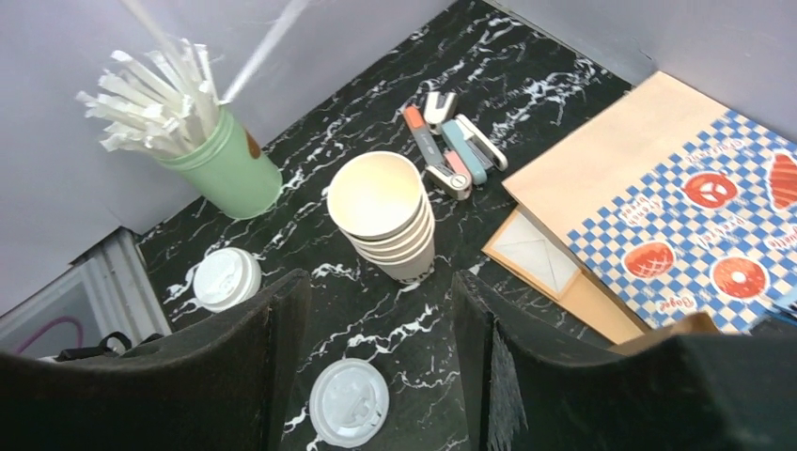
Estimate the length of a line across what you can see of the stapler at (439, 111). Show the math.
Physical span ~ 5.8 cm
Edges: (435, 134), (442, 96)
Span in pixels = sqrt((442 - 435)**2 + (134 - 96)**2) = 39 px
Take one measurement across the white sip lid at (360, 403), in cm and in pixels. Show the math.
Physical span ~ 9.1 cm
Edges: (309, 403), (388, 403)
Span in pixels = 388 - 309 = 79 px
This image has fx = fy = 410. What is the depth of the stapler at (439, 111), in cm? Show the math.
Distance from the camera = focal length * physical span / span in pixels = 410 * 5.8 / 39 = 61.0 cm
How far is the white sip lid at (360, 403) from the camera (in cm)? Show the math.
Distance from the camera = focal length * physical span / span in pixels = 410 * 9.1 / 79 = 47.2 cm
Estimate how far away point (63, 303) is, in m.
0.614
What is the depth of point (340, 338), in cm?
50.1
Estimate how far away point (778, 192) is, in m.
0.441
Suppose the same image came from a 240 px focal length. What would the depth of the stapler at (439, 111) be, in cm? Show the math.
Distance from the camera = focal length * physical span / span in pixels = 240 * 5.8 / 39 = 35.7 cm
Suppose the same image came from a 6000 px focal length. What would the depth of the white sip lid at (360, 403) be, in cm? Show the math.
Distance from the camera = focal length * physical span / span in pixels = 6000 * 9.1 / 79 = 691.1 cm
